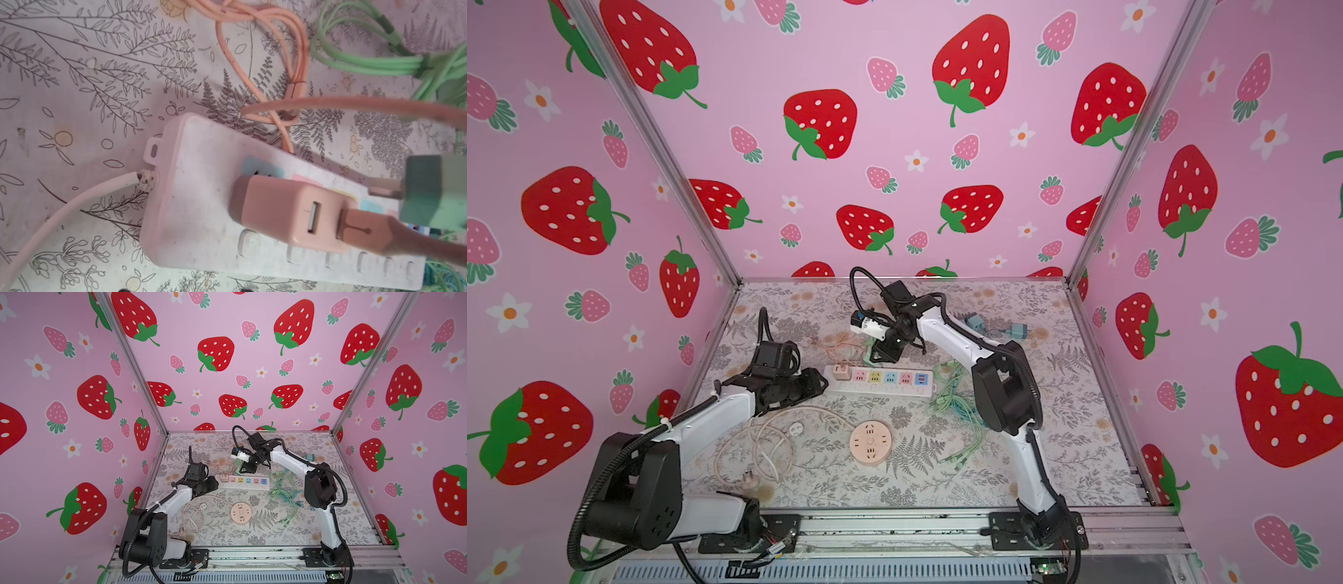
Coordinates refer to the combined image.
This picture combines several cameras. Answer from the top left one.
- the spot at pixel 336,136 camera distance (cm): 25
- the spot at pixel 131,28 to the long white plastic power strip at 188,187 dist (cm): 9
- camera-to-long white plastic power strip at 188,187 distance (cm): 12
